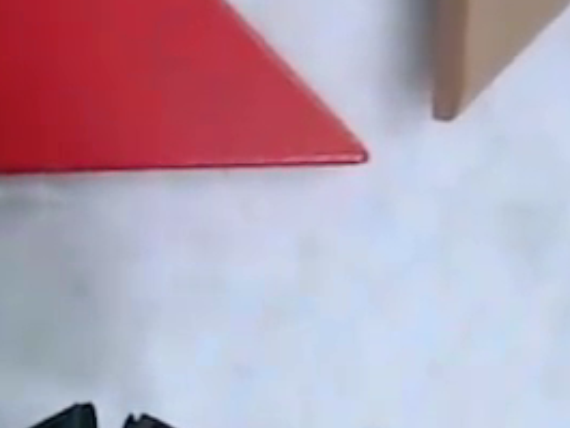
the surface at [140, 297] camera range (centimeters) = 12.8
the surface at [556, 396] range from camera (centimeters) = 14.1
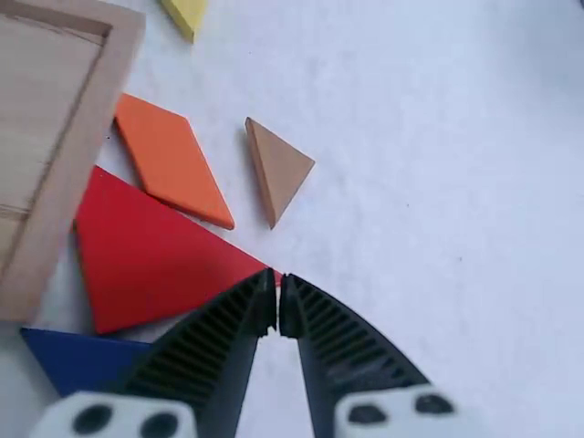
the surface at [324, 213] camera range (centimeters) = 16.6
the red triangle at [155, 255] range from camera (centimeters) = 14.0
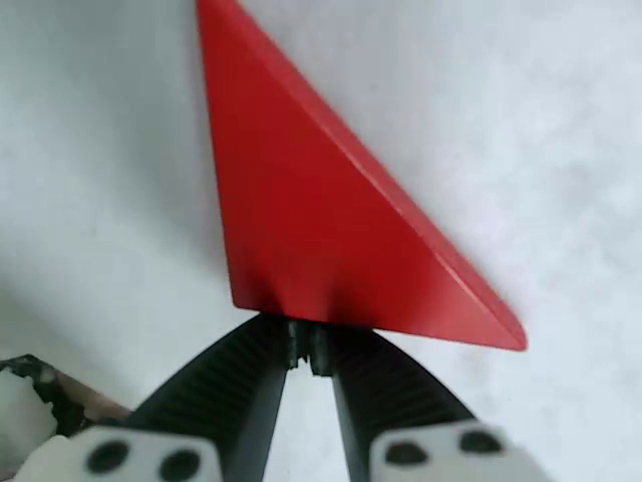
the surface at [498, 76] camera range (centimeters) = 8.1
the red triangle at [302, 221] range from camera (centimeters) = 10.1
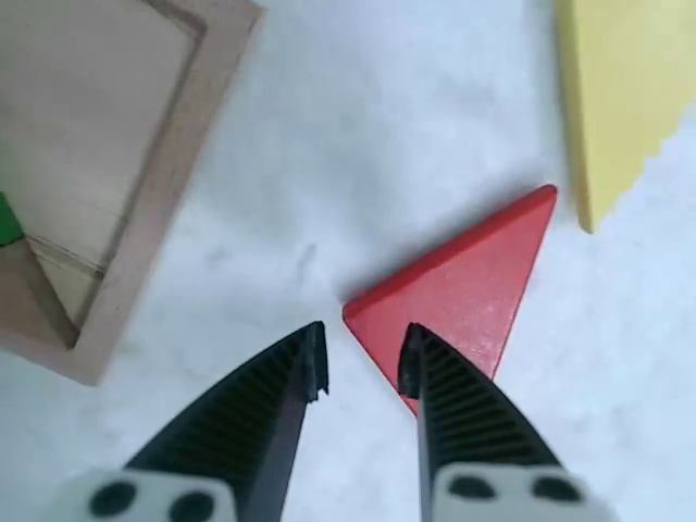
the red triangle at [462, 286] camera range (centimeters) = 14.0
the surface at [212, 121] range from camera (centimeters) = 12.6
